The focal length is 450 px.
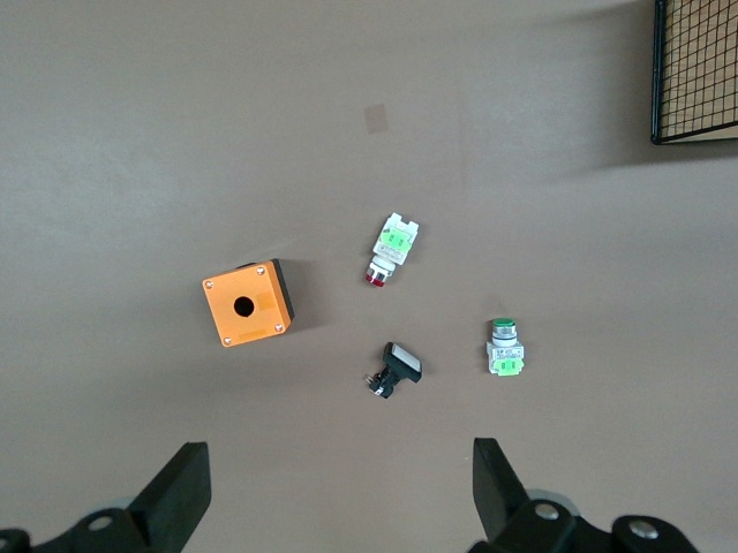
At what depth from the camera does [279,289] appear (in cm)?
49.5

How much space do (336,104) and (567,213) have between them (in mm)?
297

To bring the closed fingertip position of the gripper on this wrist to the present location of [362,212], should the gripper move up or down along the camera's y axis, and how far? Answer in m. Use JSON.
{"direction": "up", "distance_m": 0.143}

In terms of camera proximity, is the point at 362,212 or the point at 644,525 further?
the point at 362,212

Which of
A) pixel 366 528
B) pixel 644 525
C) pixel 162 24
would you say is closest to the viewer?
pixel 644 525

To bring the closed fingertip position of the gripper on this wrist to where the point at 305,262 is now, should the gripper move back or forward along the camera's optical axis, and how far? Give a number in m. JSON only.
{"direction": "forward", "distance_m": 0.367}

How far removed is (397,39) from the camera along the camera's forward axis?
0.49 meters

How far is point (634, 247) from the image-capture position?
531mm

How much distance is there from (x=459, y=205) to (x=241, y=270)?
0.26 m

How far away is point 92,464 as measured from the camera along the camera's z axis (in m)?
0.57

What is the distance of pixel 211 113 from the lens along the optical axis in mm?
501

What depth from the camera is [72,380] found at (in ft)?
1.82

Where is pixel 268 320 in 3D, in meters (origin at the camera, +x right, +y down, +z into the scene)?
(-0.112, 0.042, 0.478)

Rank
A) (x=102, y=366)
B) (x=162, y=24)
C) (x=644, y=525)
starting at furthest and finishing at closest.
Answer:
(x=102, y=366)
(x=162, y=24)
(x=644, y=525)

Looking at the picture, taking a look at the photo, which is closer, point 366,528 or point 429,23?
point 429,23

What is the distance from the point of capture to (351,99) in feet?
1.64

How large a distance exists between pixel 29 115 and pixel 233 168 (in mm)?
235

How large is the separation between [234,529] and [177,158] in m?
0.48

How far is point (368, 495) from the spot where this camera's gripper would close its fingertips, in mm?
477

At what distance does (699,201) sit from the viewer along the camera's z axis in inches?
20.57

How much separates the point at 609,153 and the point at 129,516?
562 mm

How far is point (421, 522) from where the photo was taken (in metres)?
0.59

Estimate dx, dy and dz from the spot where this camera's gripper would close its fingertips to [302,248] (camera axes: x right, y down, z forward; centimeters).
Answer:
(-7.2, -10.1, 36.4)

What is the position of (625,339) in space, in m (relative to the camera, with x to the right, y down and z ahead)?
(0.314, 0.072, 0.551)

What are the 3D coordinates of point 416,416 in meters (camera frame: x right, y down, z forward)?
(0.056, 0.171, 0.567)

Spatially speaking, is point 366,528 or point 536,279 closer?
point 536,279

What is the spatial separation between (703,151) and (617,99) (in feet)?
0.40
